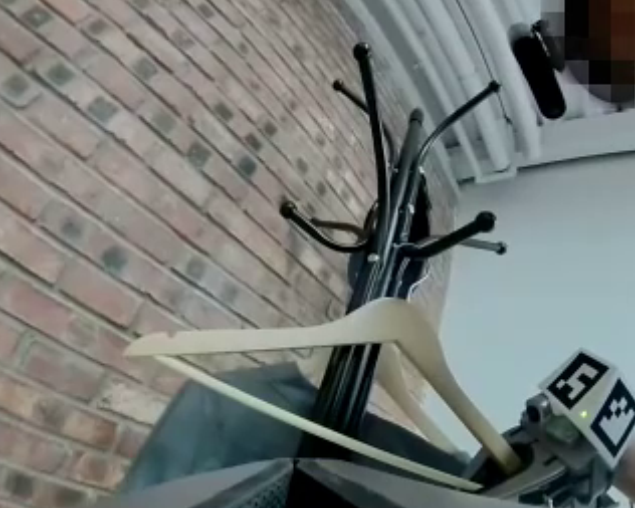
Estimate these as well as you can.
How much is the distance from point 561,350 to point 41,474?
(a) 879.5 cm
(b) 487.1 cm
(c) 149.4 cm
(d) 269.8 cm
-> c
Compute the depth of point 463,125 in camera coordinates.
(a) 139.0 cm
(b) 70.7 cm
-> a
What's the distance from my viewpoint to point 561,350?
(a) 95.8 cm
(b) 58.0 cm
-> a
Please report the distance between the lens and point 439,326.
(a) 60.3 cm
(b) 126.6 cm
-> b
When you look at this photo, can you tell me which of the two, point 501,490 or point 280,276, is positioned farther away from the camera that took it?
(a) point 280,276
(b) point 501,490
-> a
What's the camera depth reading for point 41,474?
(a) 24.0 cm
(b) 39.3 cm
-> a
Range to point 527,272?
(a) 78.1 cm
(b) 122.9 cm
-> b
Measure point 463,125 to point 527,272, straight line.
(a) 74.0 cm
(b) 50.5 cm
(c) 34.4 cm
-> a
